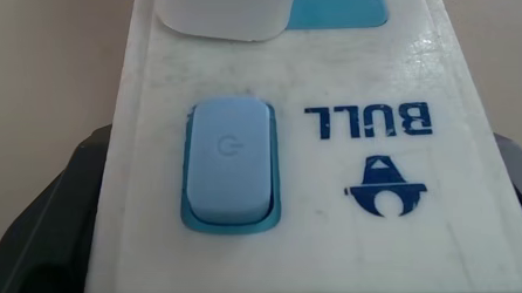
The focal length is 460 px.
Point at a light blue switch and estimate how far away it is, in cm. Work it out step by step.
Pixel: (228, 176)
Opposite edges: (228, 97), (228, 225)
Span in the image = 225 - 97 = 128 px
Actual span ≈ 1.9 cm
Depth = focal length · actual span / span in the image = 460 · 1.9 / 128 = 6.8 cm
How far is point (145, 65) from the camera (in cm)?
7.9
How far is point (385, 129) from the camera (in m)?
0.07
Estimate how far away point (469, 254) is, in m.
0.06
